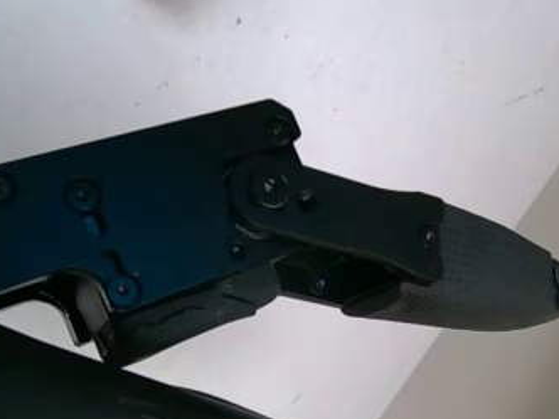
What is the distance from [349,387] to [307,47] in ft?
1.104

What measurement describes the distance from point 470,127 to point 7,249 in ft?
1.724

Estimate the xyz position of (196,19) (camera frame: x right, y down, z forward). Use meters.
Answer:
(-0.035, -0.079, 0.291)

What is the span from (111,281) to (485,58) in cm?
50.1

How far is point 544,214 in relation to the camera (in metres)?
1.042

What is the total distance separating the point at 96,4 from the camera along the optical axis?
0.832ft

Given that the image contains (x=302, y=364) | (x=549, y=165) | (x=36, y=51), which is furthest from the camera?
(x=549, y=165)

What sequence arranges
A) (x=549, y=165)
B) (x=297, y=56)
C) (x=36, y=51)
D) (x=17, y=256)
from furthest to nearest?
(x=549, y=165) > (x=297, y=56) > (x=36, y=51) > (x=17, y=256)

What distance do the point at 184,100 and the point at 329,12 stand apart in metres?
0.102

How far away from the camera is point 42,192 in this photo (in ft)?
0.256

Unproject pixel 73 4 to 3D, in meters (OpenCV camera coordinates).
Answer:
(-0.072, -0.072, 0.247)

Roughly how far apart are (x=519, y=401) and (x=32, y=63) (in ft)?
2.752

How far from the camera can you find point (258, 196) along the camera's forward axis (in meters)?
0.088

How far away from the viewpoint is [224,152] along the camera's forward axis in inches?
3.56

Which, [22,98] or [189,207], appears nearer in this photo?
[189,207]

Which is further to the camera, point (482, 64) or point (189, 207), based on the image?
point (482, 64)

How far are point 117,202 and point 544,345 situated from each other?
3.202 feet

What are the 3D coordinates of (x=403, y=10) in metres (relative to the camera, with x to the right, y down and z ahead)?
(0.075, -0.119, 0.412)

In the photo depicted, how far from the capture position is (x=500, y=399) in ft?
2.928

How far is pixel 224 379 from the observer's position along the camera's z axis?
416 mm

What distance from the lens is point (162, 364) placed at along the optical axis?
0.362 metres

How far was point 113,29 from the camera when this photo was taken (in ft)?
0.863

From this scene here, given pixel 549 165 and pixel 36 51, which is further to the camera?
pixel 549 165
